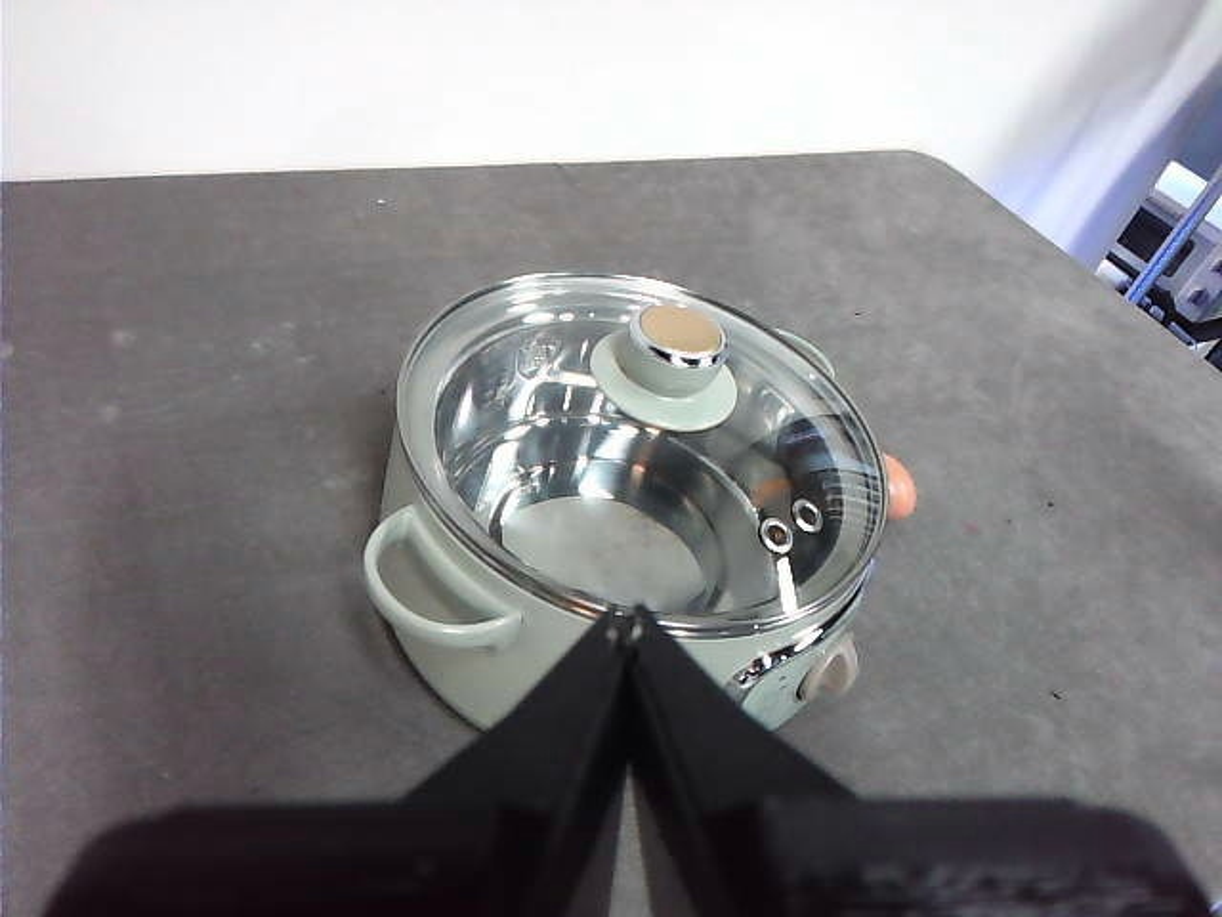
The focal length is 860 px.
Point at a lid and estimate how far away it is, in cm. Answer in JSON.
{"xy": [608, 453], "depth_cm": 52.7}
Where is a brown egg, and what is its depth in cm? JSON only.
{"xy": [905, 501], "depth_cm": 59.2}
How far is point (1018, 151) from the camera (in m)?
1.256
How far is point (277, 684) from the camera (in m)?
0.421
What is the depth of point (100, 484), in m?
0.476
